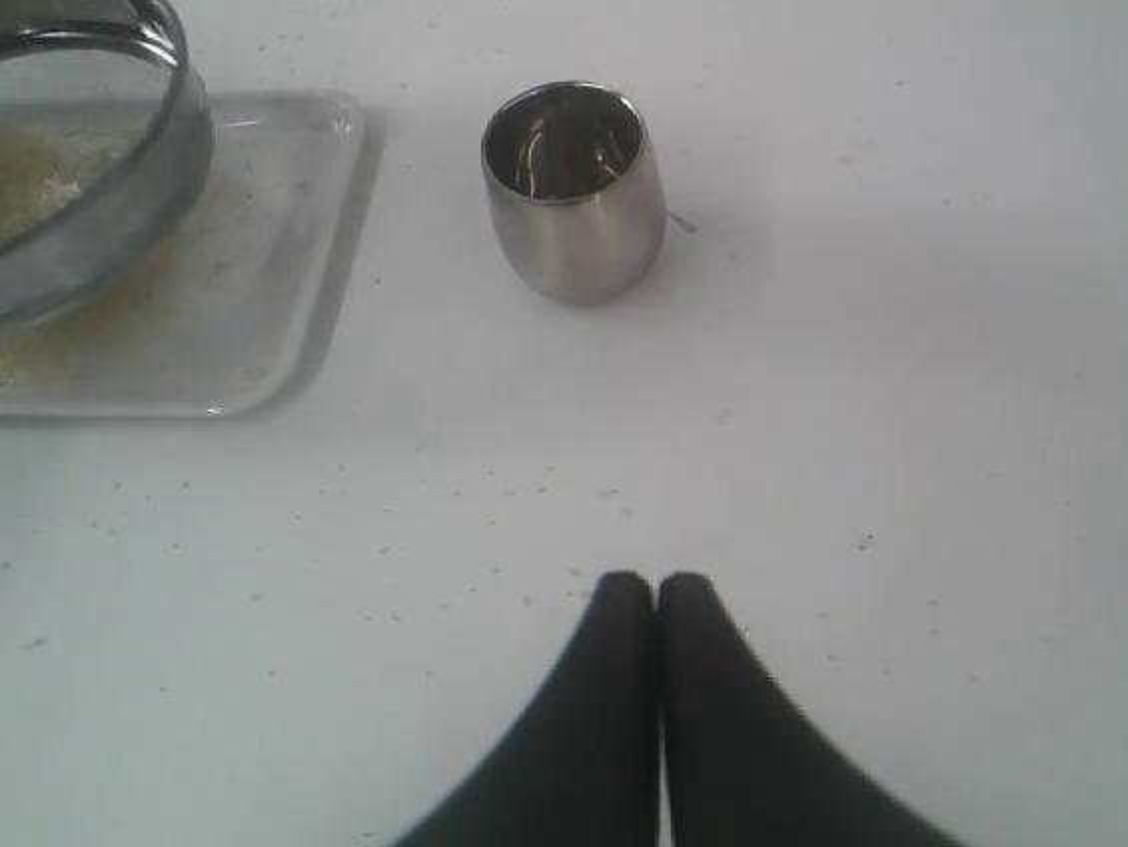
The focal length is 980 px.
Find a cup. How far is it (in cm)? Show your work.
Location: (569, 162)
Edge pixels: (552, 85), (598, 302)
Apparent size = sqrt((598 - 552)^2 + (302 - 85)^2) = 222 px
Actual size ≈ 9.3 cm
Depth = focal length * actual size / apparent size = 980 * 9.3 / 222 = 41.1 cm
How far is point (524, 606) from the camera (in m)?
0.374
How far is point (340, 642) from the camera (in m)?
0.371
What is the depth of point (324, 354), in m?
0.445
